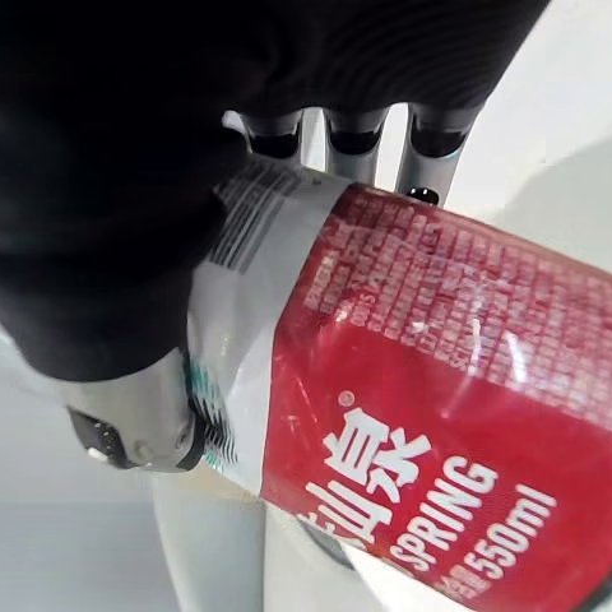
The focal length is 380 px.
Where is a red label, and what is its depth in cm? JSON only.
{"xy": [481, 392], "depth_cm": 6.8}
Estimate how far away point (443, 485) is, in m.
0.070
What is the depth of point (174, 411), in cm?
7.6
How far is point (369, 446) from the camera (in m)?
0.073
